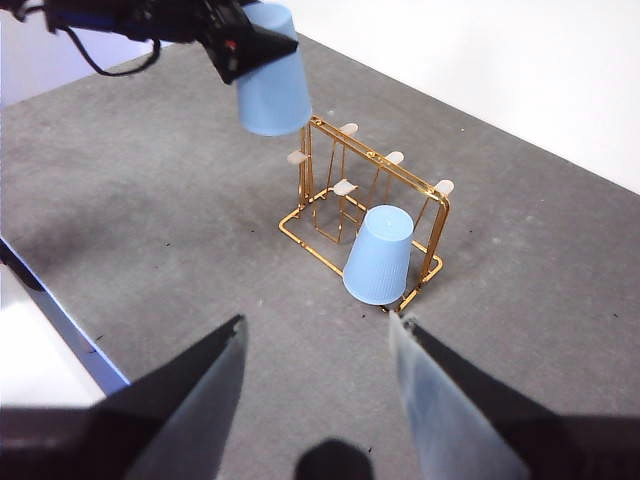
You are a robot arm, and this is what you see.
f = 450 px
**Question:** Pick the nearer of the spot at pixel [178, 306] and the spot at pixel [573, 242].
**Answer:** spot at pixel [178, 306]

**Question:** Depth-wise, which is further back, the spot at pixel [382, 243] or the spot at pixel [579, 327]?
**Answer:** spot at pixel [579, 327]

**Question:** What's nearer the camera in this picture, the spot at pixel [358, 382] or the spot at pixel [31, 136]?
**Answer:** spot at pixel [358, 382]

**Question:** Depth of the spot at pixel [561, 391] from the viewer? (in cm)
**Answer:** 54

